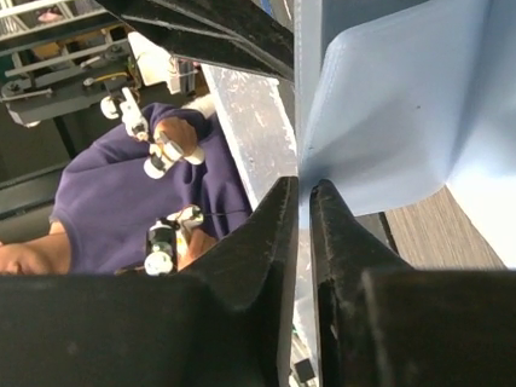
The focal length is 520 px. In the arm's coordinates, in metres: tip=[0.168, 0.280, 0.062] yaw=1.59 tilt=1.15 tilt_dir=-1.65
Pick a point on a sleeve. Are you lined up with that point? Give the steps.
Sleeve: at (388, 108)
Going straight down, the gripper lands at: (471, 128)
Gap right in the picture ~ 0.008 m, after correcting for the viewing angle (in raw pixels, the point is left of the landing spot)
Gap up in the picture ~ 0.032 m
Picture right, in the arm's axes = (cos(yaw), sin(yaw)) = (cos(1.59), sin(1.59)) = (-0.019, 1.000)
Picture up, in the arm's axes = (-sin(yaw), cos(yaw)) = (-1.000, -0.019)
Move = gap right * picture right + gap up * picture up = 0.008 * (-0.019, 1.000) + 0.032 * (-1.000, -0.019) = (-0.032, 0.007) m
Goal = tip + move = (0.168, 0.280) + (-0.032, 0.007) = (0.136, 0.287) m
Length of the move = sqrt((-0.032)**2 + 0.007**2) = 0.033 m
Lined up (within 0.02 m)? 0.033 >= 0.02, so no
